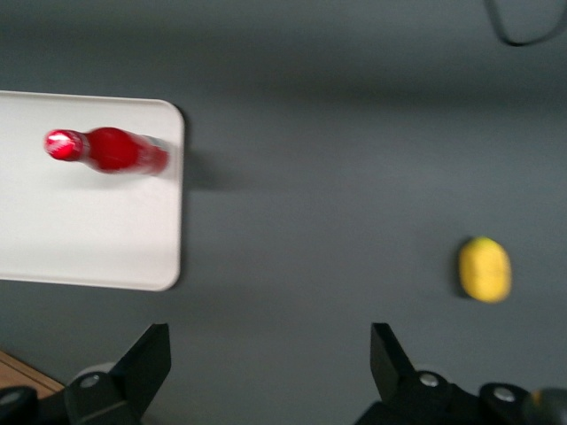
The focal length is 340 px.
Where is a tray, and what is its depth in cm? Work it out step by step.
Pixel: (89, 240)
Endpoints: (86, 285), (93, 97)
Span in the image = √((93 - 86)² + (285 - 97)²) = 188 px
Real span ≈ 26.7 cm
Distance from the camera = focal length × real span / span in the image = 340 × 26.7 / 188 = 48.3 cm
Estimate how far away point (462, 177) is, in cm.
46.9
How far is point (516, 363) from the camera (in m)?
0.497
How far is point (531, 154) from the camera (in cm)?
46.5
